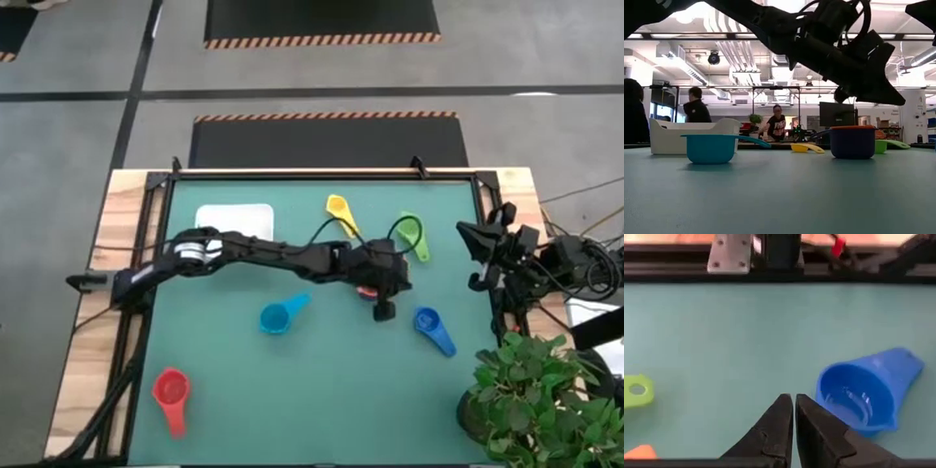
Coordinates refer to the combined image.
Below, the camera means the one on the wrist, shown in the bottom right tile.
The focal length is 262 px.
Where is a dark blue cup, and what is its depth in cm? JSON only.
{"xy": [864, 393], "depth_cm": 21.1}
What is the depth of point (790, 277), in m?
0.317
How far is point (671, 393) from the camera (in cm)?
21.9
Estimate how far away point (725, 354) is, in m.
0.248
